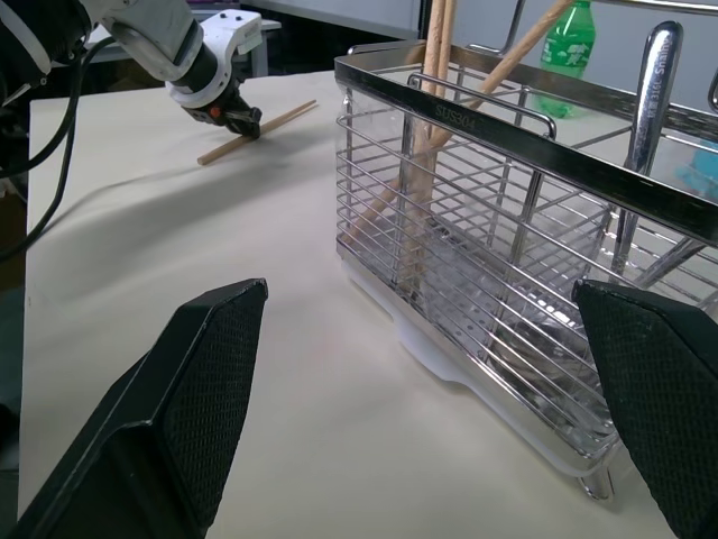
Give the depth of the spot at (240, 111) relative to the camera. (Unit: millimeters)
That's 471 millimeters.
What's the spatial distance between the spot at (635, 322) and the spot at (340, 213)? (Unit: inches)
About 9.0 inches, straight-line.
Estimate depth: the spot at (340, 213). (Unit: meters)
0.295 meters.
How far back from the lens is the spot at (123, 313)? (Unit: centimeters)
That's 27.8 centimeters.
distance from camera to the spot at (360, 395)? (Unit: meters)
Depth: 0.237 meters.
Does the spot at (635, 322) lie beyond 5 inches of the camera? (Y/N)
N.
